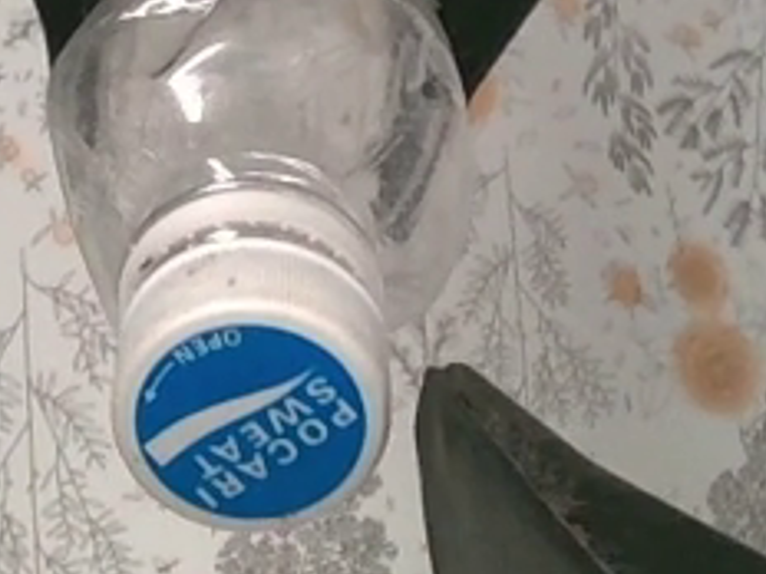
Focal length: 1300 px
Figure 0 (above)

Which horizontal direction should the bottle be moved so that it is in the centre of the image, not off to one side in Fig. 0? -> right
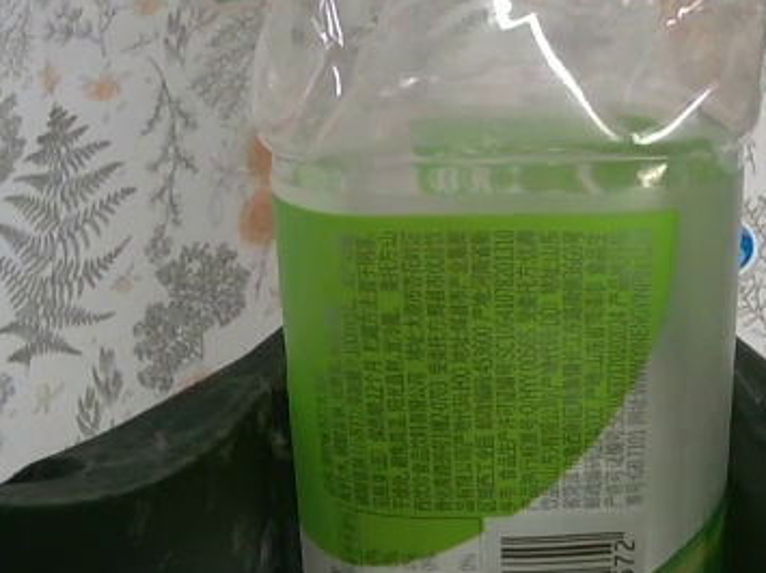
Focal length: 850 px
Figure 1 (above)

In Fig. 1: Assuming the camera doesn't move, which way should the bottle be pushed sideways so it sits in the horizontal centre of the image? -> left
